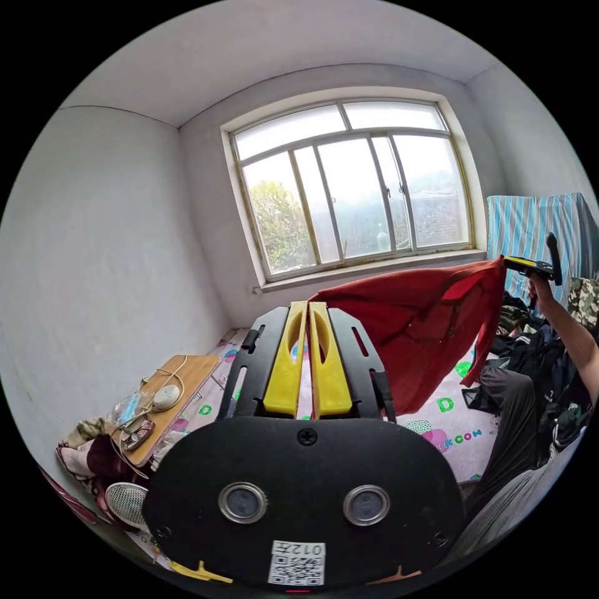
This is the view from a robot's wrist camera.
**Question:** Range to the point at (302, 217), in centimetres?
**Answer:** 148.9 cm

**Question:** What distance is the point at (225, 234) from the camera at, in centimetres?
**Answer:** 145.3 cm

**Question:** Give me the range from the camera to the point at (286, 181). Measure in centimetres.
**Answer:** 137.3 cm

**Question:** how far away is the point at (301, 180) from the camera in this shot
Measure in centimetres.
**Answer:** 135.0 cm

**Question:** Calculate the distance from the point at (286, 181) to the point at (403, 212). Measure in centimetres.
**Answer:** 111.5 cm

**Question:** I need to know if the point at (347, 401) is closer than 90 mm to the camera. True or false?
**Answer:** true

